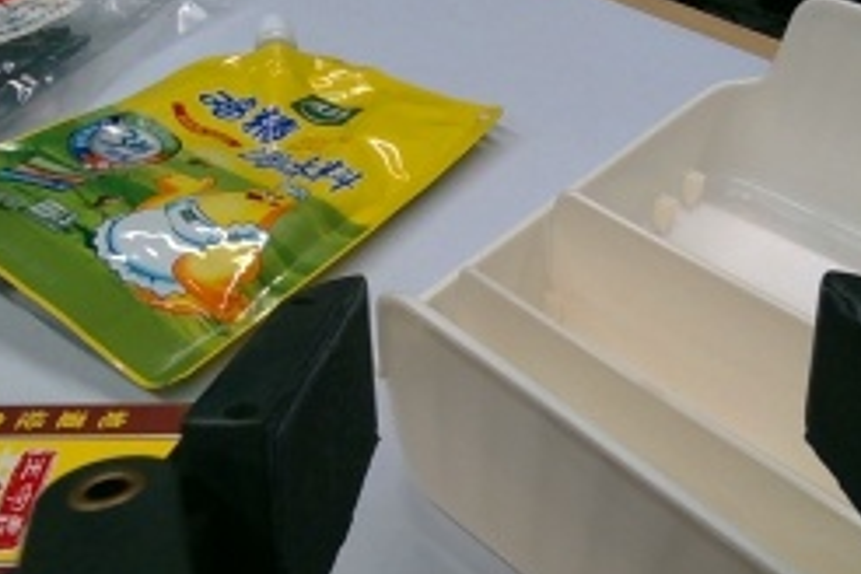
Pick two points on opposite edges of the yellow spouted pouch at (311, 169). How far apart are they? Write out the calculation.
Physical size ≈ 20.8 cm
Edge pixels: (20, 290), (476, 101)
Apparent size = √((476 - 20)² + (290 - 101)²) = 494 px
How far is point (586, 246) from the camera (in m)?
0.242
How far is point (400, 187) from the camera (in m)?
0.319
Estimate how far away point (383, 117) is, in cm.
35.5
